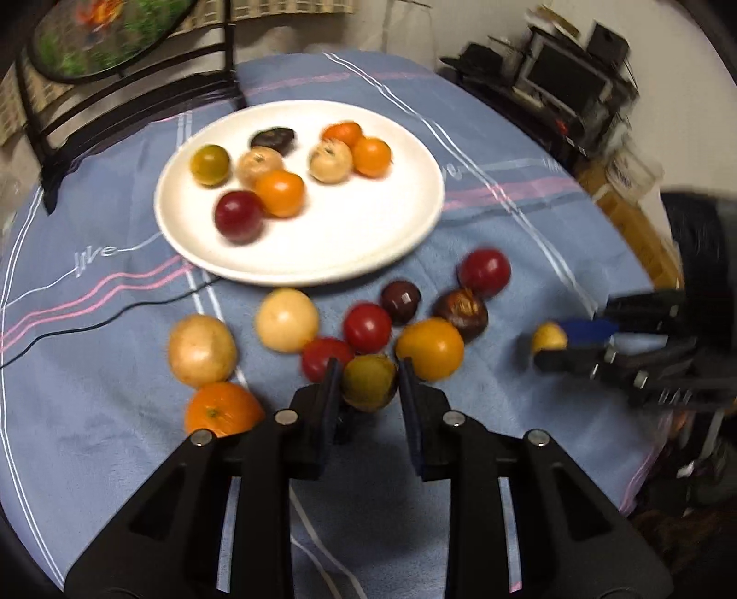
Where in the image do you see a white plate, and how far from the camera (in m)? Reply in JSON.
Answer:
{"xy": [349, 249], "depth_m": 0.211}

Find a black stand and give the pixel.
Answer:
[528, 92]

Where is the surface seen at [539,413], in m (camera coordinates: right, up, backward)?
(0.127, -0.090, -0.167)

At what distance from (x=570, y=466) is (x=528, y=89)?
1699mm

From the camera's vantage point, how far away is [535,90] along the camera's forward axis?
100.3cm

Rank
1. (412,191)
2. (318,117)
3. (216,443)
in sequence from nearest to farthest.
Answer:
(216,443), (412,191), (318,117)

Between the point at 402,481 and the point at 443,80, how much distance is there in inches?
26.14

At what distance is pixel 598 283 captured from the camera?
0.241 metres

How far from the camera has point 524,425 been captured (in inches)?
6.37

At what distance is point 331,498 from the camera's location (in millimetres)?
127

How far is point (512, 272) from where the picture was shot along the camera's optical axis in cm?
22.9

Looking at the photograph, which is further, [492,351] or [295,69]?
[295,69]

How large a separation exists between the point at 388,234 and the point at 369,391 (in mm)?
138

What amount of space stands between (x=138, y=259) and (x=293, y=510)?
0.222m

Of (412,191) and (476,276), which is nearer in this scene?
(476,276)

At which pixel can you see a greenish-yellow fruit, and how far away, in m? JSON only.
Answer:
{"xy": [368, 379], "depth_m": 0.116}

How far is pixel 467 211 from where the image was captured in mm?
259

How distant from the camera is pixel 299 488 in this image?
12.8cm

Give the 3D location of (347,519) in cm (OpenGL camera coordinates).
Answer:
(-1.2, -12.8, -12.1)

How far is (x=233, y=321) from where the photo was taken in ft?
0.573
